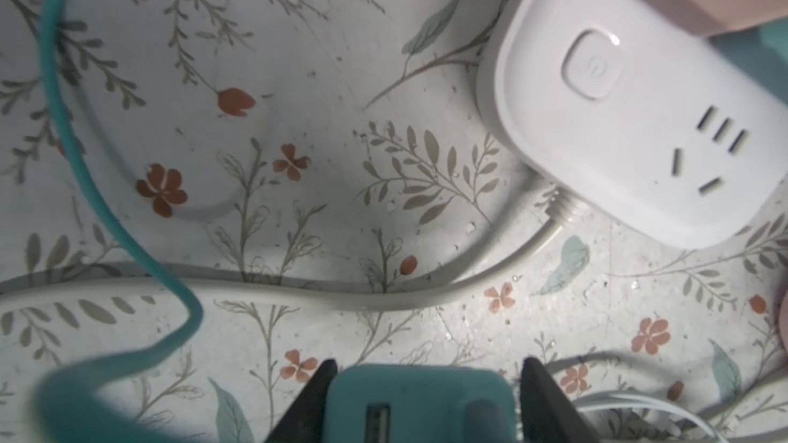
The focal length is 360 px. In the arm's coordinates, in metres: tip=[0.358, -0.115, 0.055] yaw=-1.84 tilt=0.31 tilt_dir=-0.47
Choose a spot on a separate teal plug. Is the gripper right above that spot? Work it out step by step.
Separate teal plug: pixel (415, 415)
Where the gripper would land: (425, 382)
Gap right in the image ~ -0.003 m
Gap up in the image ~ 0.011 m (as if seen from straight overhead; perspective puts the point's pixel below the landing spot)
Image right, in the arm's axes = (cos(yaw), sin(yaw)) = (cos(-1.84), sin(-1.84)) = (-0.266, -0.964)
Image up, in the arm's axes = (-sin(yaw), cos(yaw)) = (0.964, -0.266)
Move = gap right * image right + gap up * image up = -0.003 * (-0.266, -0.964) + 0.011 * (0.964, -0.266) = (0.011, 0.000) m
New position = tip + move = (0.358, -0.115) + (0.011, 0.000) = (0.369, -0.115) m
Length of the move = sqrt(0.011**2 + 0.000**2) = 0.011 m
Lined up (within 0.02 m)? 0.011 < 0.02, so yes
